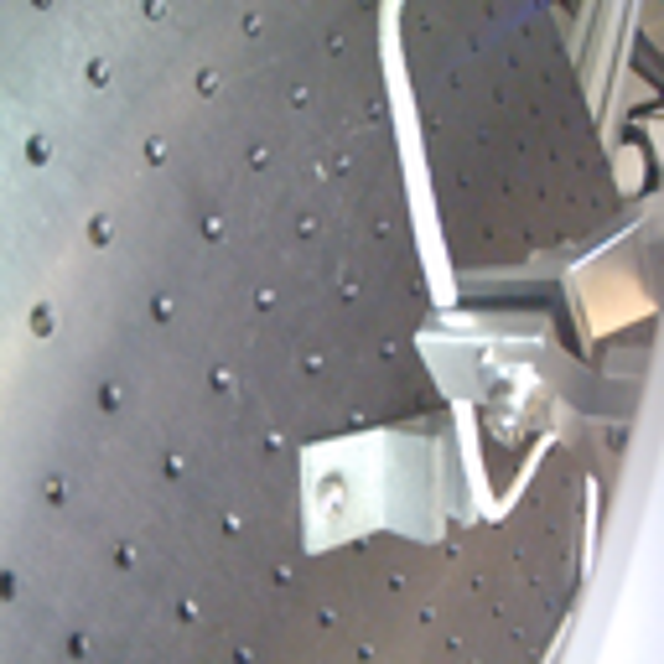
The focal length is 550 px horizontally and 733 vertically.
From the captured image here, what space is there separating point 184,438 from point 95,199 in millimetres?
56

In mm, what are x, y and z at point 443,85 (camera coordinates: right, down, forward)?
(50, -81, 226)

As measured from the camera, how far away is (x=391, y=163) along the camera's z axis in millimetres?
205

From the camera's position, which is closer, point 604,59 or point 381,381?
point 381,381

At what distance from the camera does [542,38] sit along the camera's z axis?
28.0 cm

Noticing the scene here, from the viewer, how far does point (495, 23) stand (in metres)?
0.252

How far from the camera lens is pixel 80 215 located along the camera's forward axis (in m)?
0.137

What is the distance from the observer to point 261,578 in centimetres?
16.8

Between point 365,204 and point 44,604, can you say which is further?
point 365,204

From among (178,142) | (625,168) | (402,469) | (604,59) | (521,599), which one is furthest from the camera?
(625,168)

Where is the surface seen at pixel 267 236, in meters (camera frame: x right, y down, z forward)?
(-0.019, -0.024, 0.172)

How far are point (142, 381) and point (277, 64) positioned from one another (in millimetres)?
89

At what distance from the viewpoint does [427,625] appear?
0.700ft

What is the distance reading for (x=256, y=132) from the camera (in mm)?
170

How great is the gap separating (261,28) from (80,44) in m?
0.061

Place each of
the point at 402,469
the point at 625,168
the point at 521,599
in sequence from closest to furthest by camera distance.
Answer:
the point at 402,469 < the point at 521,599 < the point at 625,168

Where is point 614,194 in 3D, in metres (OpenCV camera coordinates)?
(0.188, -0.070, 0.328)

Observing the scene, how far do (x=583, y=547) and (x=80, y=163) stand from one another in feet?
0.948

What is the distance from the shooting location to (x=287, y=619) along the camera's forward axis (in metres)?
0.173

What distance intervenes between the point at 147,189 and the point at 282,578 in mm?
101

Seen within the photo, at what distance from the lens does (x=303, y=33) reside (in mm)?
182

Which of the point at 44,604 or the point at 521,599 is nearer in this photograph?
the point at 44,604

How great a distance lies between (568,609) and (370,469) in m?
0.170
